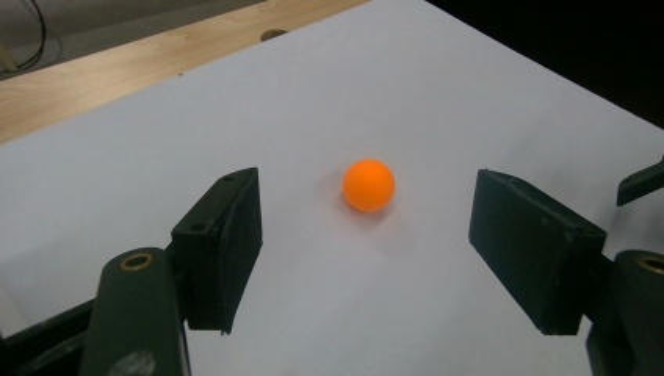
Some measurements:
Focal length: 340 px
(1) What's the distance from my viewpoint to the point at x=74, y=61? A rough figure will do.
Solution: 34 cm
(2) Which one is closer to the lens, the point at x=33, y=279 or the point at x=260, y=25, in this image?
Solution: the point at x=33, y=279
(3) What is the range offset of the point at x=505, y=79 behind the point at x=237, y=209? A rough figure will do.
Solution: 35 cm
(4) For this image, determine the depth of the point at x=371, y=328. A rough figure will do.
Solution: 22 cm
(5) Check whether the distance from the camera to the point at x=575, y=104 exceeds 57 cm.
Solution: no
(6) If I drew a straight line from the point at x=33, y=279 to the point at x=260, y=25, how long would it be? A rough figure will do.
Solution: 37 cm
(7) Estimate how far the point at x=74, y=61 lies from the point at x=371, y=328 in the physical scene. A rough figure will do.
Solution: 38 cm
